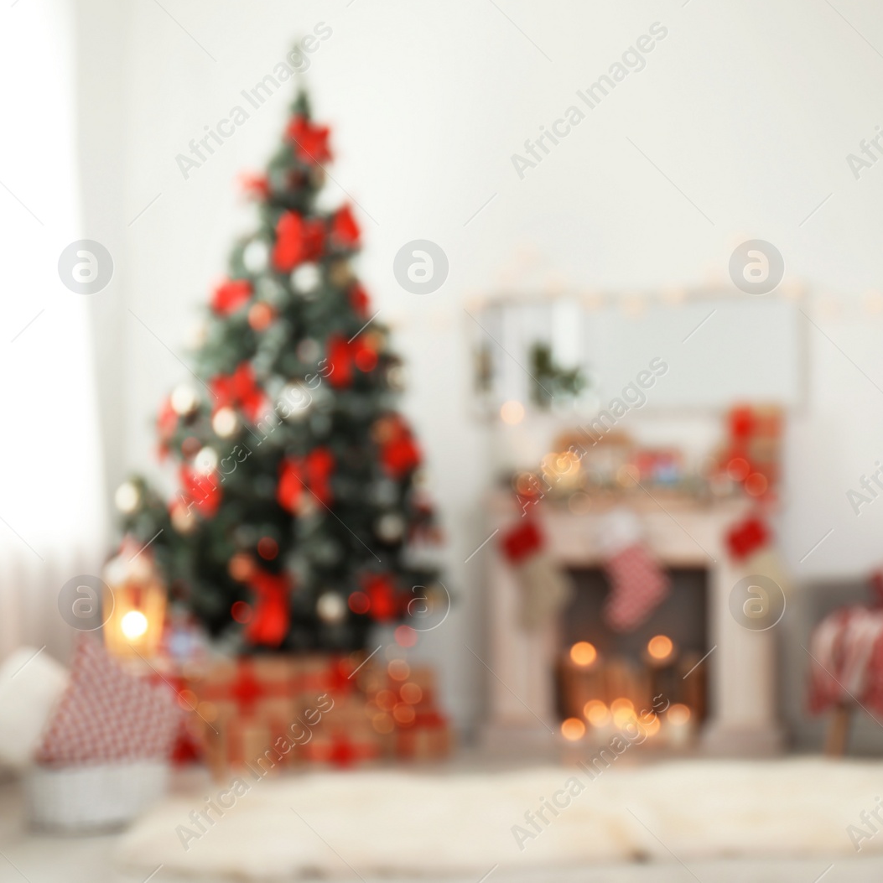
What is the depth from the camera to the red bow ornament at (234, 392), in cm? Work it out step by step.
Opposite edges: (227, 374), (251, 422)
True size across the view ≈ 18.6 cm
Size in the image = √((251 − 227)² + (422 − 374)²) = 54 px
Focal length ≈ 1290 px
Depth = focal length × true size / size in the image = 1290 × 18.6 / 54 = 444.3 cm
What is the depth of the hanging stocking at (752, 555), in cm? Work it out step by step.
Opposite edges: (757, 511), (785, 590)
True size across the view ≈ 32.1 cm
Size in the image = √((785 − 757)² + (590 − 511)²) = 84 px
Depth = focal length × true size / size in the image = 1290 × 32.1 / 84 = 493.0 cm
